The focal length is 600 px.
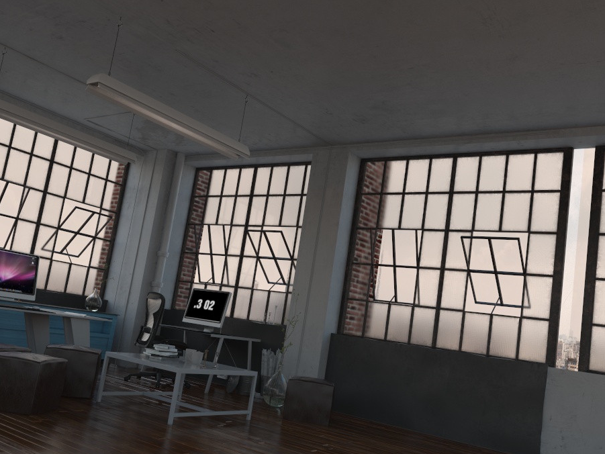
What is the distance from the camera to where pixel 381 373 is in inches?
265

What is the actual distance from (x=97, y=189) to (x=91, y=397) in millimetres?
4356

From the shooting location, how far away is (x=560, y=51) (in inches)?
179

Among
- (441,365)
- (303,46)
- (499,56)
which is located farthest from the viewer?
(441,365)

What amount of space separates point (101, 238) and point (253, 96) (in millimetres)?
4036

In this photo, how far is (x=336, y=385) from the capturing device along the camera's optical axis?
7.03m

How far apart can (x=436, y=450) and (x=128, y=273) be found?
213 inches

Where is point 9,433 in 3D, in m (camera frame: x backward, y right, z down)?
(-3.70, -1.82, 1.28)

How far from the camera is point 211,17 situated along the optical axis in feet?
16.0

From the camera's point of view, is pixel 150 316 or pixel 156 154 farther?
pixel 156 154

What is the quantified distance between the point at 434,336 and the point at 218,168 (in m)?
4.38

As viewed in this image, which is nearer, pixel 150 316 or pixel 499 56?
pixel 499 56

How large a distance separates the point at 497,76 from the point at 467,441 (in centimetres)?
360

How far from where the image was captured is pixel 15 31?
5727 mm

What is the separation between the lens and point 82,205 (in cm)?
3758

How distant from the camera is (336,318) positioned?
733 cm

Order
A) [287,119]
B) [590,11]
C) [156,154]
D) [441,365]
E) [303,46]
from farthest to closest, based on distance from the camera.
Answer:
1. [156,154]
2. [287,119]
3. [441,365]
4. [303,46]
5. [590,11]

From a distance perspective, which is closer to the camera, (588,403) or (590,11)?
(590,11)

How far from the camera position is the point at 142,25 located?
5.19 metres

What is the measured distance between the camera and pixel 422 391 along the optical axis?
6.40 m

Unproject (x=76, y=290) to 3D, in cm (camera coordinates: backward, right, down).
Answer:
(-880, -334, 94)

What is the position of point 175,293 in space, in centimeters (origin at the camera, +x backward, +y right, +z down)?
(-918, -196, 103)

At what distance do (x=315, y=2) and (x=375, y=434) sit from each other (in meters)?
3.97
